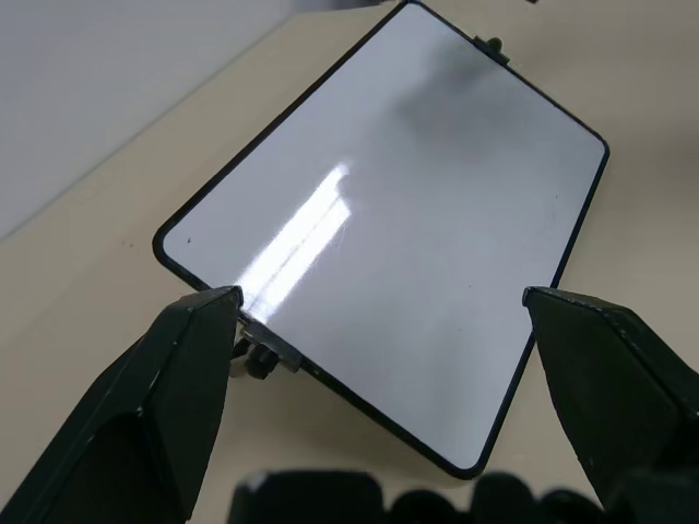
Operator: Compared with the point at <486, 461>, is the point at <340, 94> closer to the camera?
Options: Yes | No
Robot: No
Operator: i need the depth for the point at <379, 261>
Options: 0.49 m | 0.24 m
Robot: 0.24 m
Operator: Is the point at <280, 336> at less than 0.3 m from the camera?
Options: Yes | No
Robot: Yes
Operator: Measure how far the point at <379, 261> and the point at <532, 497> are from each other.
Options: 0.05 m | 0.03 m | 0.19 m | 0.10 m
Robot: 0.19 m
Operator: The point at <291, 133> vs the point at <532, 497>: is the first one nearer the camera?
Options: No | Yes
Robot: No
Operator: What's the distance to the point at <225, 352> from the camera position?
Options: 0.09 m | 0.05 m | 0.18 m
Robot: 0.09 m
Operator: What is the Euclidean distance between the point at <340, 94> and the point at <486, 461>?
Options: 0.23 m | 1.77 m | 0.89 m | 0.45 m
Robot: 0.23 m
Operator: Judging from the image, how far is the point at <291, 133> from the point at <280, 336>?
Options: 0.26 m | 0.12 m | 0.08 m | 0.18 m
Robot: 0.12 m
